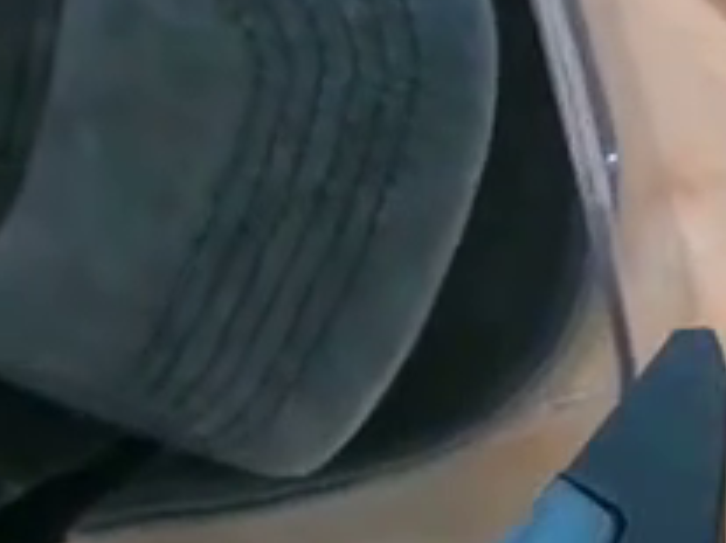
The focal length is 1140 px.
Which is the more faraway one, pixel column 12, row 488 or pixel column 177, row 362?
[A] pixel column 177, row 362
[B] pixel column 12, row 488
B
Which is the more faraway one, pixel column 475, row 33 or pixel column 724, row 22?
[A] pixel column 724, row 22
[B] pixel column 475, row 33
A
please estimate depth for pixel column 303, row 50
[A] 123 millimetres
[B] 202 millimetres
B
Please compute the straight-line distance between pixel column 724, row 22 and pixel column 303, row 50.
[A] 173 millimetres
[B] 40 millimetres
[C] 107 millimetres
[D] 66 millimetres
C
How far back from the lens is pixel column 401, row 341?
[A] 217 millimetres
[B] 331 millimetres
A
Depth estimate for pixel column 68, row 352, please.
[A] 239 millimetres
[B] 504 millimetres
A
